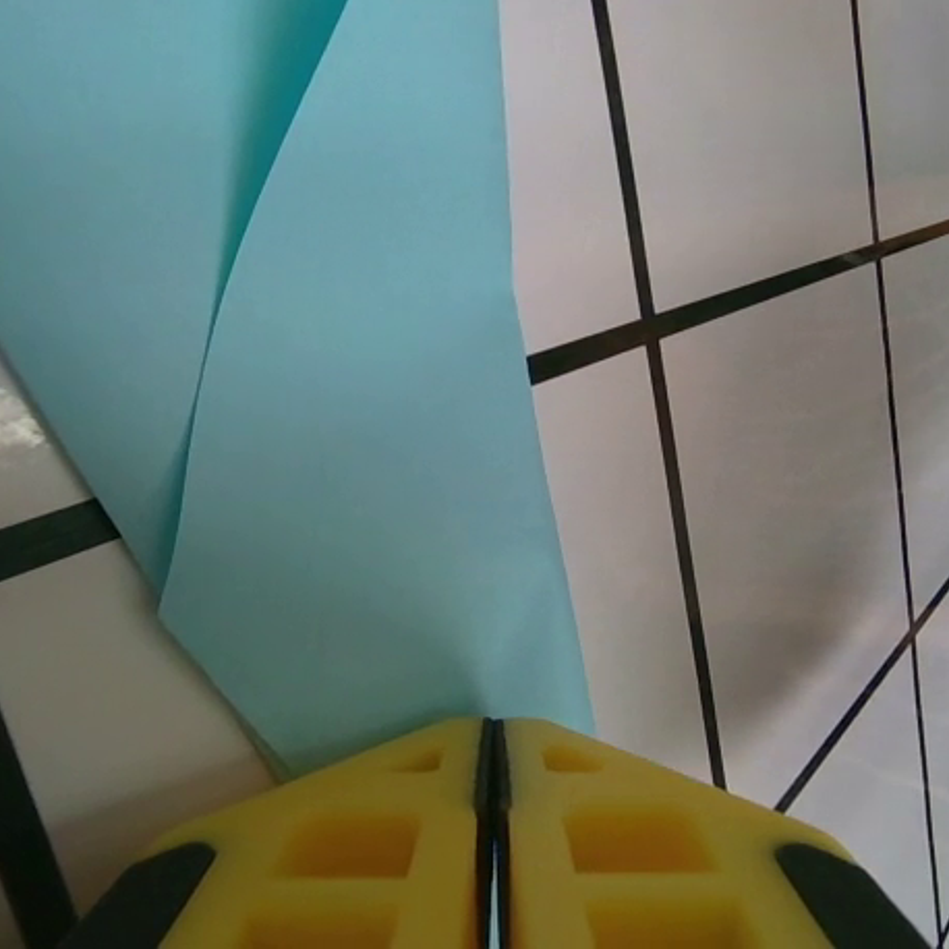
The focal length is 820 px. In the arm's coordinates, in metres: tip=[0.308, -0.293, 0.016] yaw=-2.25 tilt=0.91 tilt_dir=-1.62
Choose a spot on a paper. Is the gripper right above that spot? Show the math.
Paper: at (77, 119)
Going straight down, the gripper lands at: (448, 740)
Gap right in the picture: about -0.044 m
Gap up in the picture: about 0.062 m
Picture right, in the arm's axes = (cos(yaw), sin(yaw)) = (cos(-2.25), sin(-2.25)) = (-0.628, -0.778)
Picture up, in the arm's axes = (-sin(yaw), cos(yaw)) = (0.778, -0.628)
Move = gap right * picture right + gap up * picture up = -0.044 * (-0.628, -0.778) + 0.062 * (0.778, -0.628) = (0.076, -0.005) m
Goal = tip + move = (0.308, -0.293) + (0.076, -0.005) = (0.384, -0.298) m
Distance to move = sqrt(0.076^2 + (-0.005)^2) = 0.076 m
Lined up (within 0.02 m)? 0.076 >= 0.02, so no
